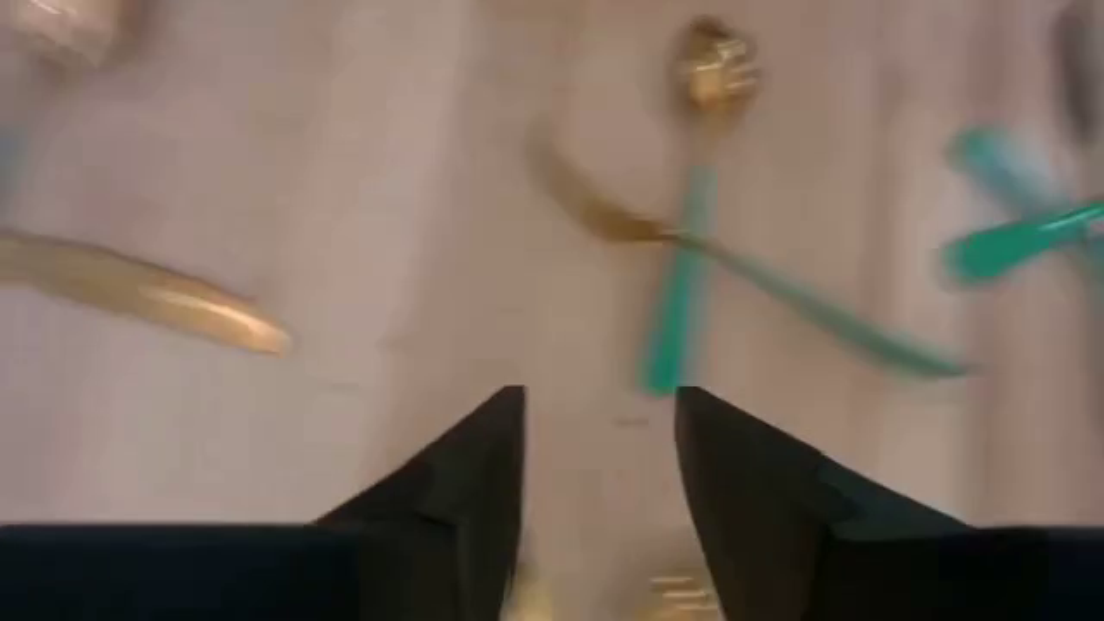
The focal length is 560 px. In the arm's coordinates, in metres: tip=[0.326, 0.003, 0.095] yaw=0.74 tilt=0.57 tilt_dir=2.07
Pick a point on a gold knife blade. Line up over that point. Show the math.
Gold knife blade: pixel (149, 297)
Spot straight below the gripper: (545, 422)
Gap right in the image ≈ -0.141 m
Gap up in the image ≈ 0.043 m
Image right, in the arm's axes = (cos(yaw), sin(yaw)) = (cos(0.74), sin(0.74)) = (0.738, 0.674)
Image up, in the arm's axes = (-sin(yaw), cos(yaw)) = (-0.674, 0.738)
Move = gap right * image right + gap up * image up = -0.141 * (0.738, 0.674) + 0.043 * (-0.674, 0.738) = (-0.133, -0.063) m
New position = tip + move = (0.326, 0.003) + (-0.133, -0.063) = (0.193, -0.060) m
Length of the move = sqrt((-0.133)^2 + (-0.063)^2) = 0.147 m
Already lined up (within 0.02 m)? 0.147 >= 0.02, so no
